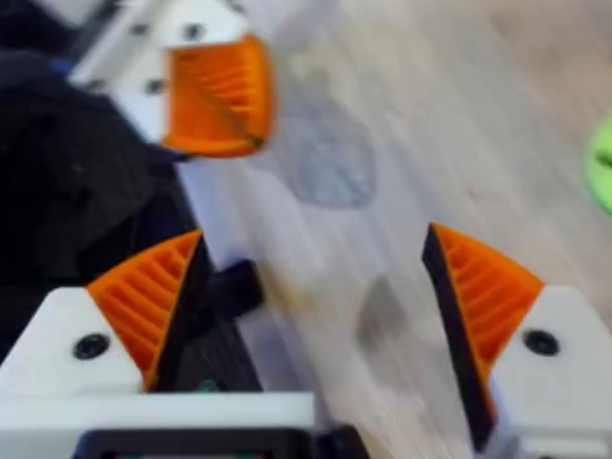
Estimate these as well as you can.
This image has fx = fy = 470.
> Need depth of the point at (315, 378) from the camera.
40.0 cm
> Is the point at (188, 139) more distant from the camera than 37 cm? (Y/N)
N
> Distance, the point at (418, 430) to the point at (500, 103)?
25.7 cm
